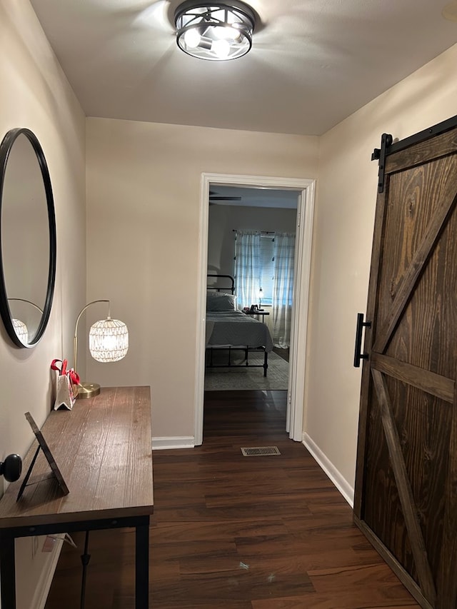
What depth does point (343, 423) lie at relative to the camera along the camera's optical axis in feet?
9.23

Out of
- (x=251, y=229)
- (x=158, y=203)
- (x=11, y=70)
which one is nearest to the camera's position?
(x=11, y=70)

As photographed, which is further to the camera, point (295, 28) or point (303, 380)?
point (303, 380)

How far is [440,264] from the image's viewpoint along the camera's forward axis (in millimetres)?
1804

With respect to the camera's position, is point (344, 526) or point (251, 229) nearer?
point (344, 526)

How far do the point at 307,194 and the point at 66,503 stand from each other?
275cm

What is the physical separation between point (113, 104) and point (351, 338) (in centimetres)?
212

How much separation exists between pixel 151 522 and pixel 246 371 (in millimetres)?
3437

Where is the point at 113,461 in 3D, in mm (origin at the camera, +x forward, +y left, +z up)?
(1547, 414, -567)

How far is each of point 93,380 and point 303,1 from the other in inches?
106

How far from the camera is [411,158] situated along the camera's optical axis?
6.61 ft

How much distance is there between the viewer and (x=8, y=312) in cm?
136

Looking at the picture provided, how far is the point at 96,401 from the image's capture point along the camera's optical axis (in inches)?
87.2

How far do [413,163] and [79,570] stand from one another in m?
2.47

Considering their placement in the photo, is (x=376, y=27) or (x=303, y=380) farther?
(x=303, y=380)

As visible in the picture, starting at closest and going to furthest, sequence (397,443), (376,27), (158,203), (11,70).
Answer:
(11,70) → (376,27) → (397,443) → (158,203)

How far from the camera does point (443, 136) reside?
180 cm

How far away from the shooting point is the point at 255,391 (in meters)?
4.88

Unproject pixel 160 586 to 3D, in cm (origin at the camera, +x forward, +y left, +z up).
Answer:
(194, 31, -127)

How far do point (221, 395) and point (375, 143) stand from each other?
3.09 metres

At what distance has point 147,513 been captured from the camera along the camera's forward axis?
1.29 meters

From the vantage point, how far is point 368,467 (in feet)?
7.66

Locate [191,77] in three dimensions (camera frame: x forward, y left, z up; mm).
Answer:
(2256, 197, 1196)
